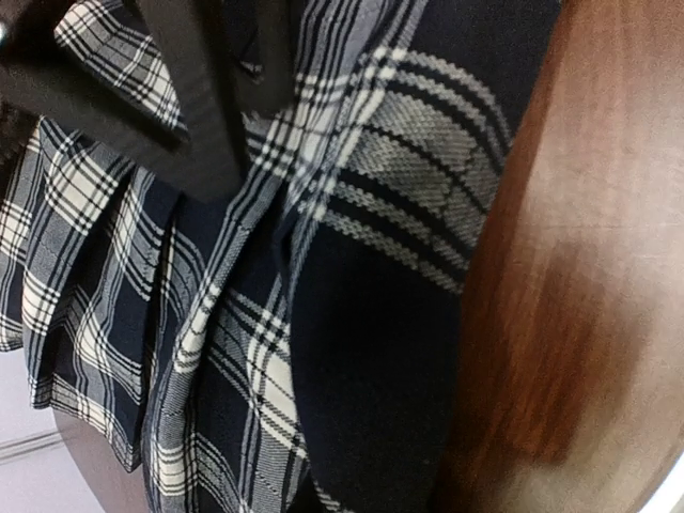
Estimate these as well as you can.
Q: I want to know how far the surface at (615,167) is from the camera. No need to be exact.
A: 8 centimeters from the camera.
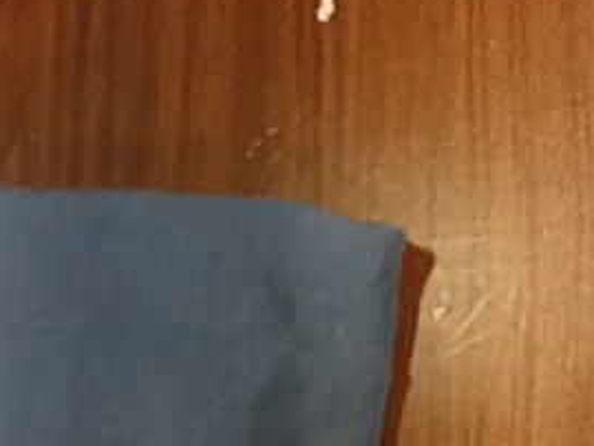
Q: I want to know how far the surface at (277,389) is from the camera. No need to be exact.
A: 14 centimeters from the camera.
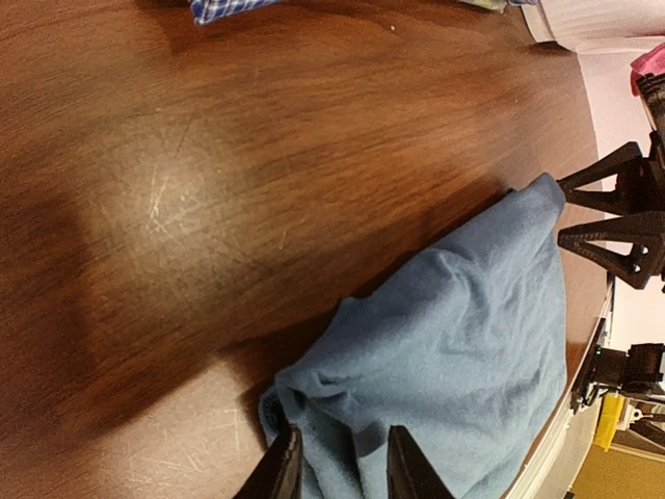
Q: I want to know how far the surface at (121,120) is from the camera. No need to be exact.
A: 9 centimeters from the camera.
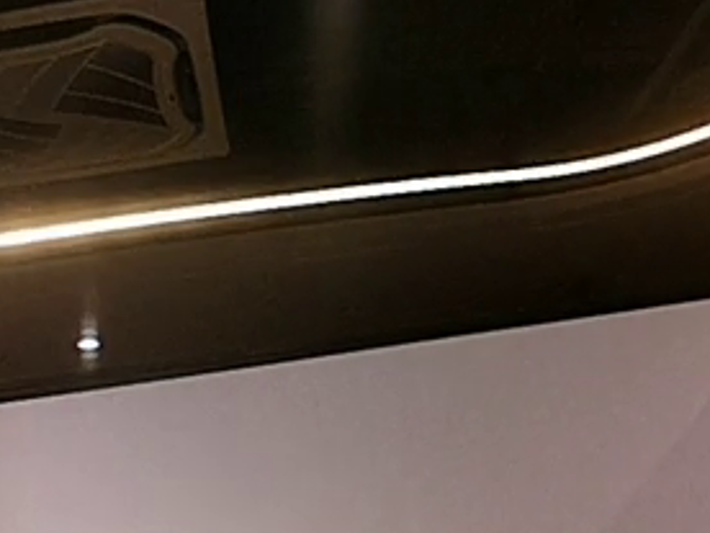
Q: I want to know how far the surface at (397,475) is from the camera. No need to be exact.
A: 76 centimeters from the camera.
